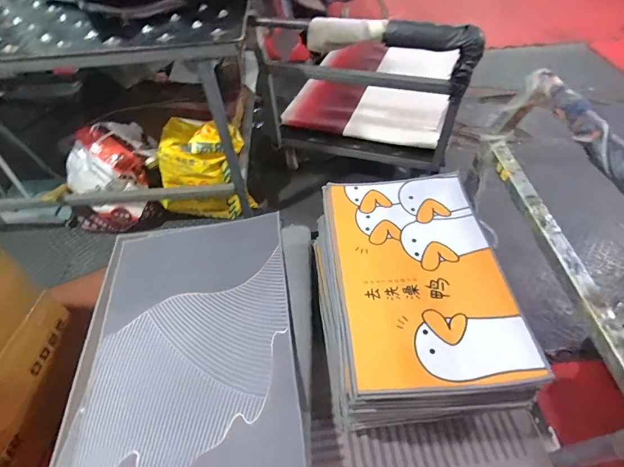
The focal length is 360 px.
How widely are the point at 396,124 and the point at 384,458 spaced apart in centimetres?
147.1

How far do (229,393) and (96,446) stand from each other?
1.105ft

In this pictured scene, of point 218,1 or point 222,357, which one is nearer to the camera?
point 222,357

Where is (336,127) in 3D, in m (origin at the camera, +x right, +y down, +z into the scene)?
(0.129, -0.561, 1.881)

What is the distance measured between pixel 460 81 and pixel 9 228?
220.2cm

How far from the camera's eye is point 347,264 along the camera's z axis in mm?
887

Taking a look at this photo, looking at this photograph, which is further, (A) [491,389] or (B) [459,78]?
(B) [459,78]

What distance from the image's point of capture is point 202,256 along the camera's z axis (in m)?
1.282

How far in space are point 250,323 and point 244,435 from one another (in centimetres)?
29.4

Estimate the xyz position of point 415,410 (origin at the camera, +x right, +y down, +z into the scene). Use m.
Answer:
(0.218, 0.372, 0.748)

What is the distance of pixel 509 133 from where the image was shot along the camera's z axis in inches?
40.49

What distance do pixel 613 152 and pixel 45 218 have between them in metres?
2.257

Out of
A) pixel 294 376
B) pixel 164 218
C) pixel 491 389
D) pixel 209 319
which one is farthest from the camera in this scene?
pixel 164 218

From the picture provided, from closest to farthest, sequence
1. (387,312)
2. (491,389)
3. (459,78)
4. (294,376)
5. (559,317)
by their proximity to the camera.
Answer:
(491,389), (387,312), (294,376), (459,78), (559,317)

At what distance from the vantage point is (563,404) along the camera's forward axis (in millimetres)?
1112

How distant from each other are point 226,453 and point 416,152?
4.670 feet

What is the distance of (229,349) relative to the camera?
101.7 centimetres

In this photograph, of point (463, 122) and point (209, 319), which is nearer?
point (209, 319)

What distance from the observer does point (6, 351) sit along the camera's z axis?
40.75 inches

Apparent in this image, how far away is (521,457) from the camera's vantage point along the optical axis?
870mm

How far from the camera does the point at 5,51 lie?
3.854ft

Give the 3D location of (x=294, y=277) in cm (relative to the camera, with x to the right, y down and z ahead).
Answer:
(-5.3, 13.4, 109.7)

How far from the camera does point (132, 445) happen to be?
0.884 m
